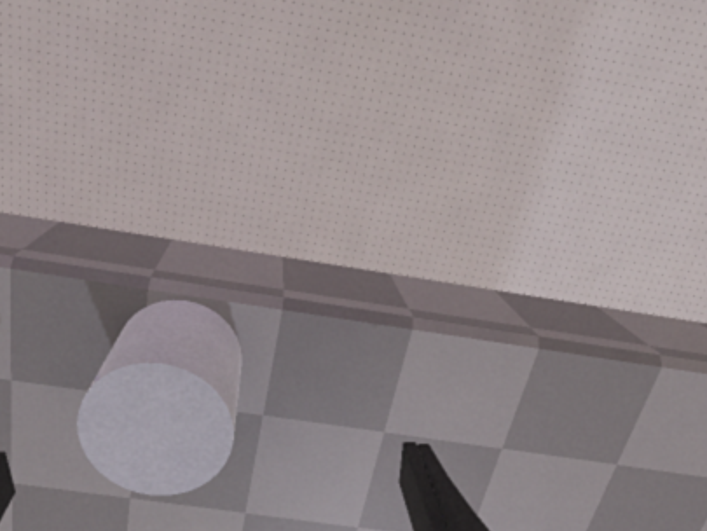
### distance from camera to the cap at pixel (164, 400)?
8.7 cm.

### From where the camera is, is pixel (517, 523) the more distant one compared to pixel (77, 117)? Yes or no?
No.

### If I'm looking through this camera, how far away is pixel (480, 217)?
100.8 cm.

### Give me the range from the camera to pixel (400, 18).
90.3 cm.

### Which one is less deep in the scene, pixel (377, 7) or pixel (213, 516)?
Pixel (213, 516).

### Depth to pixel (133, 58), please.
86.9 cm.

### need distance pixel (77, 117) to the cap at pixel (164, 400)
91.3 cm.

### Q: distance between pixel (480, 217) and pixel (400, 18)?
32.0 cm.

